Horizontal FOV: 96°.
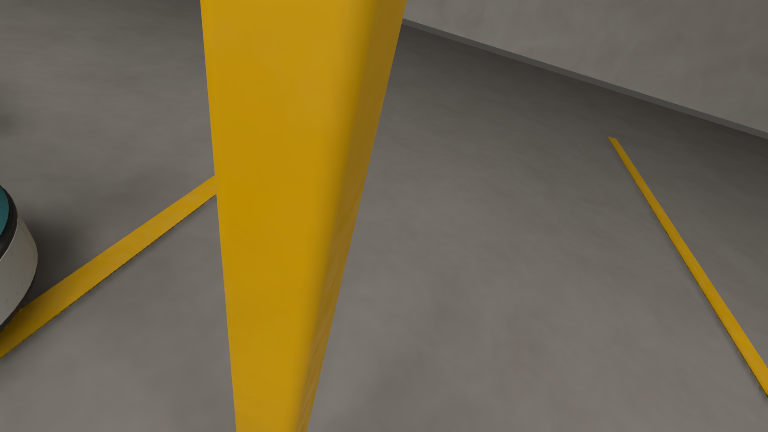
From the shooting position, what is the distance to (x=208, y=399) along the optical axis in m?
0.713

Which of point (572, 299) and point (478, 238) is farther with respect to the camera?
point (478, 238)

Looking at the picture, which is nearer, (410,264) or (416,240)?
(410,264)

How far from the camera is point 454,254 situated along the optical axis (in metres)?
1.235

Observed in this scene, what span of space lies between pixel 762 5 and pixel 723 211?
3.536 m

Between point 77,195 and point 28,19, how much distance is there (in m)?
1.752

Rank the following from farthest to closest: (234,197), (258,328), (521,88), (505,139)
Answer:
(521,88), (505,139), (258,328), (234,197)

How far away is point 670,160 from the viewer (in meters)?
2.632

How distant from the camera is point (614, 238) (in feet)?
5.144

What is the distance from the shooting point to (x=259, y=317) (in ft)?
0.672

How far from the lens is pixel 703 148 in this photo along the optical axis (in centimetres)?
311.8

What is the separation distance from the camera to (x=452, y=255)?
122.8cm

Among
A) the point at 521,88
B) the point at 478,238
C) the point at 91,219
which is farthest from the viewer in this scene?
the point at 521,88

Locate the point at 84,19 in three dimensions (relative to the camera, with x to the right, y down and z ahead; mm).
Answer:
(-1843, -1209, 2153)

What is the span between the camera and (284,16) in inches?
4.19

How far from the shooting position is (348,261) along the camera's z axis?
43.09 inches

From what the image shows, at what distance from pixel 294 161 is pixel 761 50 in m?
6.143

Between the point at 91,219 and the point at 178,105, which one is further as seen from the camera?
the point at 178,105

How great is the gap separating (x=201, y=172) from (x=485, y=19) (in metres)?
4.582

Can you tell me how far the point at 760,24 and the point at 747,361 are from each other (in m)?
4.853

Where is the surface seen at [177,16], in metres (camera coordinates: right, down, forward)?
(-1.546, -1.494, 2.620)

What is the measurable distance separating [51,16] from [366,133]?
297.3 centimetres

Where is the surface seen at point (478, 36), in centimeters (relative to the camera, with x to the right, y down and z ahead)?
(127.8, -242.7, 473.1)
